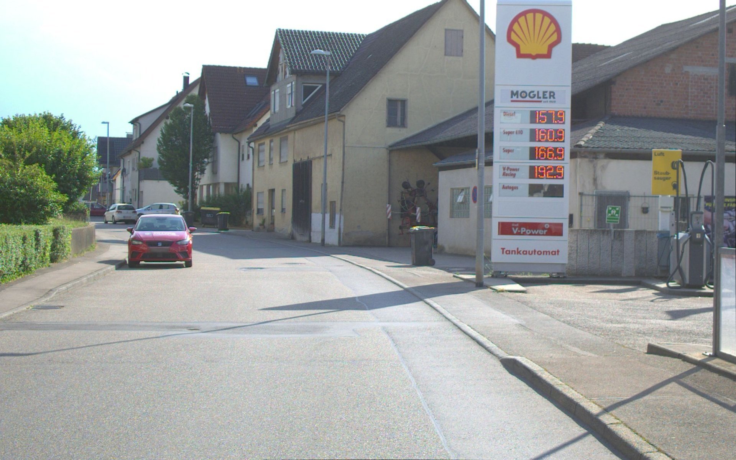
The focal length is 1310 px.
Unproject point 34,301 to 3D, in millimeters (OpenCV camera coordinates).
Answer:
(-5702, 1304, 22605)

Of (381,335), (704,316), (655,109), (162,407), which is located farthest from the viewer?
(655,109)

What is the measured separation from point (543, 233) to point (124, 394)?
18.9 metres

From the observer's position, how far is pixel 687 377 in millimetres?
11274

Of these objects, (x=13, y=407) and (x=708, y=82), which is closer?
(x=13, y=407)

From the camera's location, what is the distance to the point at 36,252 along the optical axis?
27606 mm

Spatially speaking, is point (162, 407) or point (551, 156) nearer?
point (162, 407)

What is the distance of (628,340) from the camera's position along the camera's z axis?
15824 millimetres

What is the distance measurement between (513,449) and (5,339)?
381 inches

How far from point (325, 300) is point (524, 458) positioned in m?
15.0

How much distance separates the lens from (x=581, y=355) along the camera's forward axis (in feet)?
45.4

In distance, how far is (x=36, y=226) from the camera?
101 ft

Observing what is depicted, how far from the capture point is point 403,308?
2127 cm

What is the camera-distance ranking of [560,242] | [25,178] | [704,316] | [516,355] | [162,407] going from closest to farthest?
[162,407] → [516,355] → [704,316] → [560,242] → [25,178]

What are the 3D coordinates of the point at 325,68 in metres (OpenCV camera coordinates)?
(-2.01, -7.87, 66.06)

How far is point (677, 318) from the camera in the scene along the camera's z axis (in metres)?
19.2

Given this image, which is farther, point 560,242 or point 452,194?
point 452,194

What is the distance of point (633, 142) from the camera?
37566 millimetres

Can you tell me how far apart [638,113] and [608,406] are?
36666 mm

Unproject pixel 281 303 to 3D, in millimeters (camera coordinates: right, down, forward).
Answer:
(-1408, 1311, 22105)

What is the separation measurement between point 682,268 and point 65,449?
21.8 m

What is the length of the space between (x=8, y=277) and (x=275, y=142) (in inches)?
1983

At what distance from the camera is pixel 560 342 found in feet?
50.6
